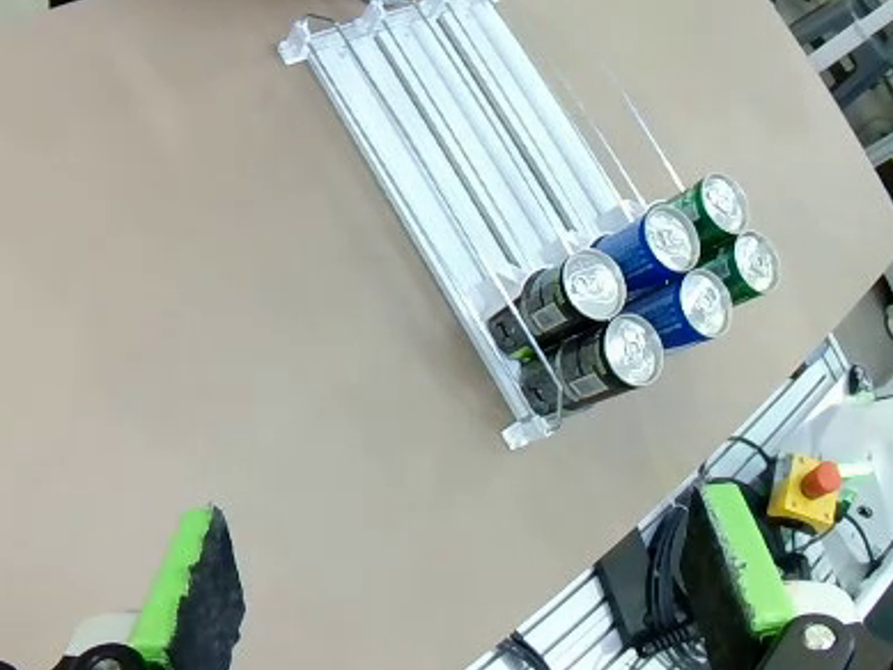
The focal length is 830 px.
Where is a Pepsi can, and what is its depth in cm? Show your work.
Location: (687, 308)
Edge pixels: (669, 284), (697, 340)
Size in the image = √((697 - 669)² + (340 - 284)²) = 63 px
Real size ≈ 4.5 cm
Depth = focal length · real size / size in the image = 830 · 4.5 / 63 = 59.3 cm
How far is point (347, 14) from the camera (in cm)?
70.6
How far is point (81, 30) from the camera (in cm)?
60.1
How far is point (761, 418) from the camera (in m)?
0.96
